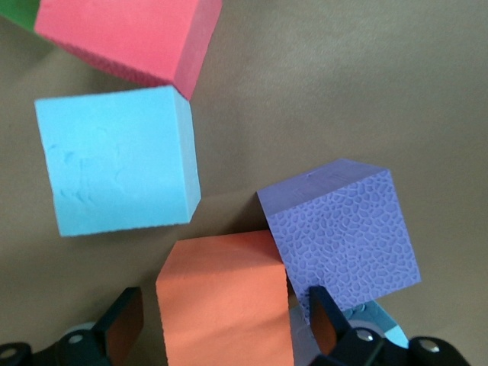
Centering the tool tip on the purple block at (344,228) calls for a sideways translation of 2.2 inches right.
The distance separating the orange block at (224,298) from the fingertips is 0.9 inches.
